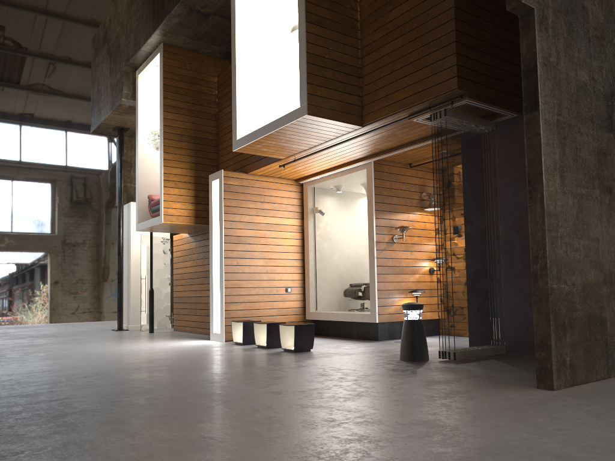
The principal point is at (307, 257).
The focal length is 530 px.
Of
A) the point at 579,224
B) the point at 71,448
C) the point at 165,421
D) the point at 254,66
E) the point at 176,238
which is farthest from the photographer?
the point at 176,238

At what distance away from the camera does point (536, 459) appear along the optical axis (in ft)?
8.51

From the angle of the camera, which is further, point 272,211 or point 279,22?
point 272,211

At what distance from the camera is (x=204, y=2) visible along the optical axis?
29.4 feet

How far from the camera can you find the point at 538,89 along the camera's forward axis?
448 centimetres

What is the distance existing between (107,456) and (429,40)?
559 cm

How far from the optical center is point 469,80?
606cm

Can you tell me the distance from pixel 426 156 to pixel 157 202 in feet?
17.7

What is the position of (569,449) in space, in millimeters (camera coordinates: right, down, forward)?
(1349, 993, 2737)

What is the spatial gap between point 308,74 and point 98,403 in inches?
182

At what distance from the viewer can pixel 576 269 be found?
15.2 feet

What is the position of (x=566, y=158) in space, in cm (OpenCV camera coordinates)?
(227, -87, 466)

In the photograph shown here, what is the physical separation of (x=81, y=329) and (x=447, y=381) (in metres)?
11.7

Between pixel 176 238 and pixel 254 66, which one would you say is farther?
pixel 176 238

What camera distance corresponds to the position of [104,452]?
2850 millimetres

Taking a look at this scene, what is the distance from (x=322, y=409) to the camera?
12.4 ft

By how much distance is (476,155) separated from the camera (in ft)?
21.7

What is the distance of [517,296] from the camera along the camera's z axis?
6.81 meters

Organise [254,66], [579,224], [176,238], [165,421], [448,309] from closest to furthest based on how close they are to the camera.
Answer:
[165,421] < [579,224] < [448,309] < [254,66] < [176,238]

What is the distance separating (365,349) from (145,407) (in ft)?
14.1

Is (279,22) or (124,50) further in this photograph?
(124,50)

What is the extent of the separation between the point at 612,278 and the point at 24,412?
5.14m

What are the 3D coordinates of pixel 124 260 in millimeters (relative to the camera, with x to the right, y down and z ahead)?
(-4707, 96, 13690)
